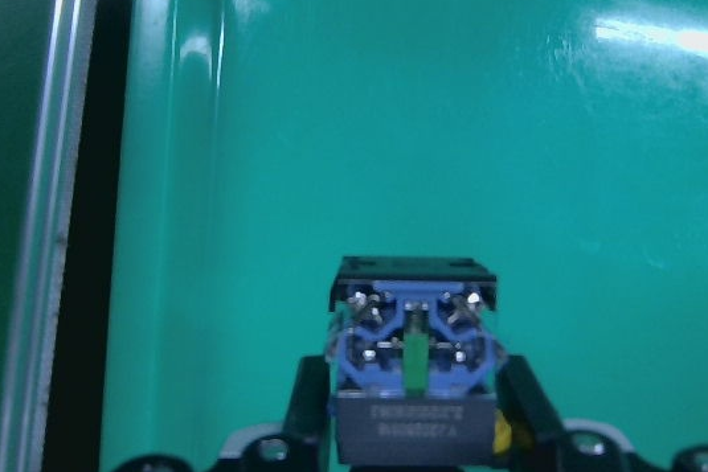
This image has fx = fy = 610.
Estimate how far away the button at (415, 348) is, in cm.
12.8
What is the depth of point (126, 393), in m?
0.177
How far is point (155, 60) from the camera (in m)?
0.186
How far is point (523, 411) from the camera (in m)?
0.126
